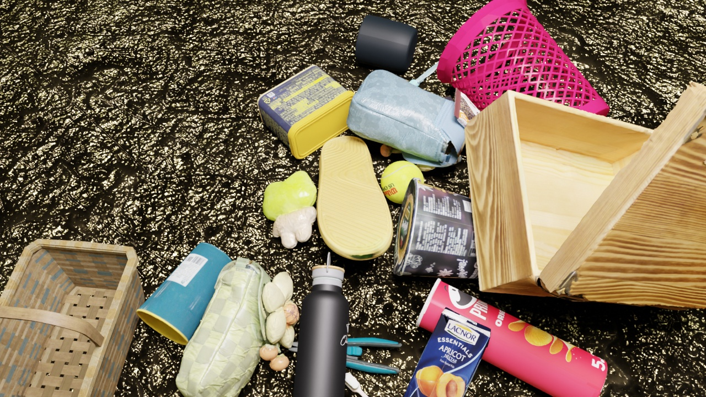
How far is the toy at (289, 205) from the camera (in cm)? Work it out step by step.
Edge pixels: (293, 173), (293, 248)
Physical size ≈ 11.1 cm
Apparent size = 248 - 173 = 75 px
Focal length ≈ 510 px
Distance from the camera = focal length * physical size / apparent size = 510 * 11.1 / 75 = 75.5 cm
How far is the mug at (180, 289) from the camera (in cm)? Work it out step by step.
Edge pixels: (216, 247), (157, 332)
Physical size ≈ 13.9 cm
Apparent size = sqrt((216 - 157)^2 + (332 - 247)^2) = 103 px
Distance from the camera = focal length * physical size / apparent size = 510 * 13.9 / 103 = 68.8 cm
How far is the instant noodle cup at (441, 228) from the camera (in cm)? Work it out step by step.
Edge pixels: (416, 178), (416, 275)
Physical size ≈ 13.2 cm
Apparent size = 275 - 178 = 97 px
Distance from the camera = focal length * physical size / apparent size = 510 * 13.2 / 97 = 69.4 cm
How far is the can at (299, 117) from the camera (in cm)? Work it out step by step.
Edge pixels: (281, 141), (353, 91)
Physical size ≈ 14.6 cm
Apparent size = sqrt((353 - 281)^2 + (141 - 91)^2) = 88 px
Distance from the camera = focal length * physical size / apparent size = 510 * 14.6 / 88 = 84.6 cm
